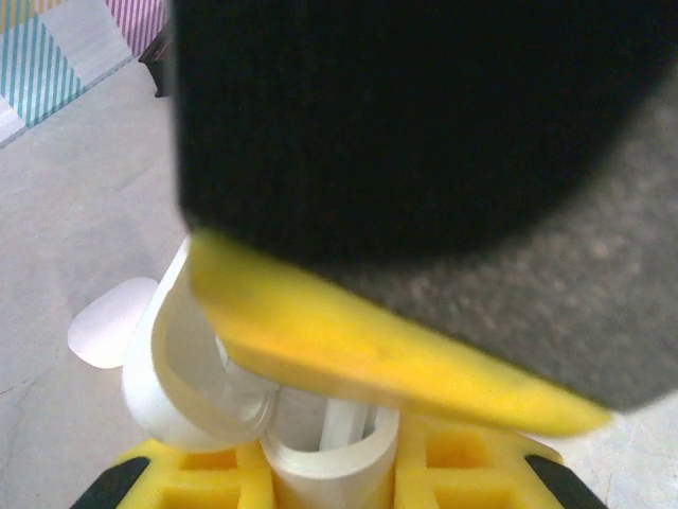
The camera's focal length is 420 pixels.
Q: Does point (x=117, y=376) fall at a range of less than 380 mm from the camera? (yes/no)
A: yes
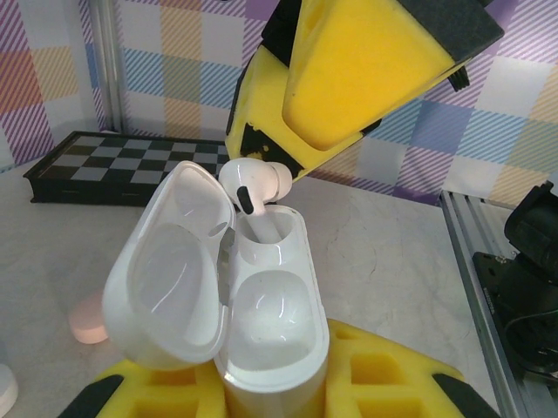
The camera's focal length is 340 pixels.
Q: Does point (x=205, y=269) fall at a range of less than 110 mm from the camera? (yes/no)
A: yes
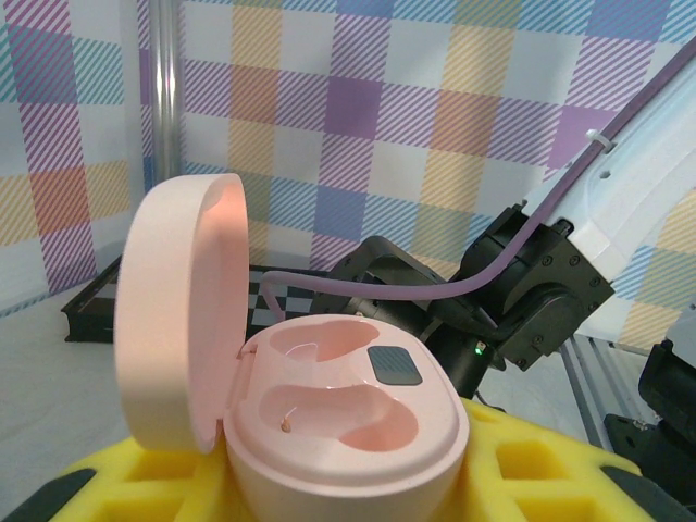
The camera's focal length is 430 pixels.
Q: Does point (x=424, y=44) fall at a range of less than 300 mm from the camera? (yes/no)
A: no
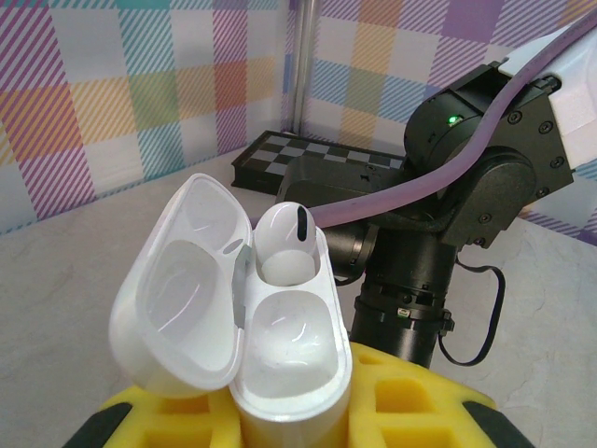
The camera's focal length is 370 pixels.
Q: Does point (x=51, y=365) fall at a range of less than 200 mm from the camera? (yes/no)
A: no
